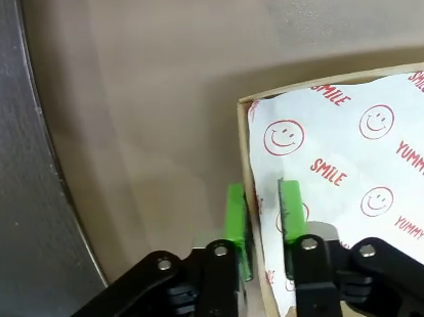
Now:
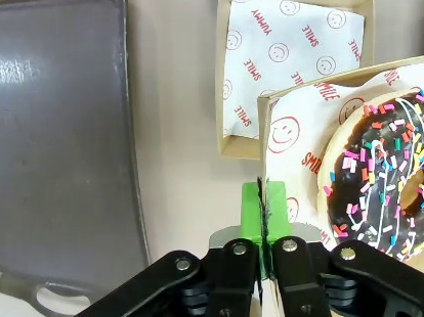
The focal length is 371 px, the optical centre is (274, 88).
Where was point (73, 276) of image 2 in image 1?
out of view
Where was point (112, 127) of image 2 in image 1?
out of view
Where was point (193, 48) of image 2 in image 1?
out of view
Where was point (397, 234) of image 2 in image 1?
out of view
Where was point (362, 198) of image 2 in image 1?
out of view
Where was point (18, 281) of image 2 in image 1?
out of view
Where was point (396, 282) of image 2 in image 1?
on the gripper
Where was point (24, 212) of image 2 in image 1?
out of view
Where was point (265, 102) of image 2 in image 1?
moved
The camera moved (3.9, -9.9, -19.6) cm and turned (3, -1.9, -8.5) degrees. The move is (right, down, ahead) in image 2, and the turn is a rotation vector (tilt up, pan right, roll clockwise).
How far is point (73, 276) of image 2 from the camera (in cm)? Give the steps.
Same point in image 1: out of view, so can't triangulate
Depth: about 36.8 cm
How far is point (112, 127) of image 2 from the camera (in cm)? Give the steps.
Same point in image 1: out of view, so can't triangulate
Depth: about 33.5 cm
